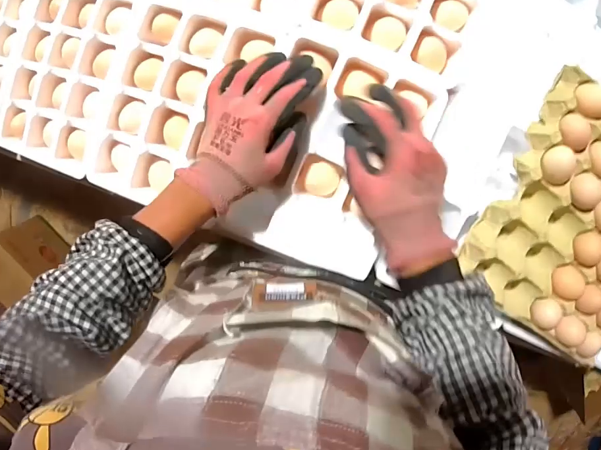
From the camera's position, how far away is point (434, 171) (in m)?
0.327

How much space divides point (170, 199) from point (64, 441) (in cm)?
24.8

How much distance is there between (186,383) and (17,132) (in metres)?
0.478

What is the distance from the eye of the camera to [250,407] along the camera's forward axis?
0.163 meters

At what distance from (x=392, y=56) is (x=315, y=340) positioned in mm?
312

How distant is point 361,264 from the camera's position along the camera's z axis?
1.468 feet

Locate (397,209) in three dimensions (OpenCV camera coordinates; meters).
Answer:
(0.079, -0.013, 0.326)

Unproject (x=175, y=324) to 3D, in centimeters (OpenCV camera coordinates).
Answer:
(-7.9, 6.1, 23.9)

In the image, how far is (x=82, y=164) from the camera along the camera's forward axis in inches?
17.60

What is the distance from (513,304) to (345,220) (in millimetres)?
227

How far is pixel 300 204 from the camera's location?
0.440 metres

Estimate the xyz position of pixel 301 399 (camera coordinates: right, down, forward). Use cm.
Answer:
(0.0, 8.2, 17.8)

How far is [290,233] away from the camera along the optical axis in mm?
446

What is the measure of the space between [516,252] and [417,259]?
0.533 ft

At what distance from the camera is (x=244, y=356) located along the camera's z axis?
0.195 meters

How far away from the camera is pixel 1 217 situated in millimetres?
1309

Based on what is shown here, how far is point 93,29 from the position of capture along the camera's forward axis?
0.411m

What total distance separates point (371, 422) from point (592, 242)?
37.0cm
